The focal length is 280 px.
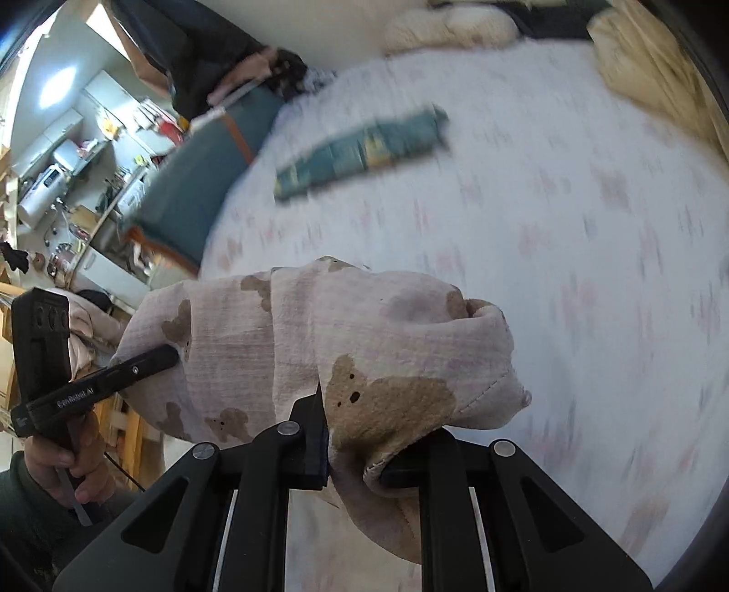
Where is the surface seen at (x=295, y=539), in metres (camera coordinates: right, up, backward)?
(-0.056, -0.225, -0.191)

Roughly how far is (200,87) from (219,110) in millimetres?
278

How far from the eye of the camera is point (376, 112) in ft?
1.786

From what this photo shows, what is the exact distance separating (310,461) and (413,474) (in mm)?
29

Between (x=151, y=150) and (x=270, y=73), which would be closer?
(x=270, y=73)

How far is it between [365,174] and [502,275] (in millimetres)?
282

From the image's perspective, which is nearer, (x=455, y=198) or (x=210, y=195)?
(x=455, y=198)

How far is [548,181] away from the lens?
0.251m

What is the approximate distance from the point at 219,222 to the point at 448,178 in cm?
49.4

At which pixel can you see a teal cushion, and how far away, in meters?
[205, 173], 0.560 meters

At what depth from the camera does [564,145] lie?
0.255 m

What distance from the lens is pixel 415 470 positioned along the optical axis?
0.222 ft

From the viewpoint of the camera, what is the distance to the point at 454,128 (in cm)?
37.2

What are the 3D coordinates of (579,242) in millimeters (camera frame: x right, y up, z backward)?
(223, 60, -207)

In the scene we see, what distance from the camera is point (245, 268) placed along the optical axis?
0.469m

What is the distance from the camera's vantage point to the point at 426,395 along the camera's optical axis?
0.251 ft

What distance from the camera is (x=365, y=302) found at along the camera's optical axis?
0.371ft

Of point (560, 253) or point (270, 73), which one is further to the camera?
point (270, 73)
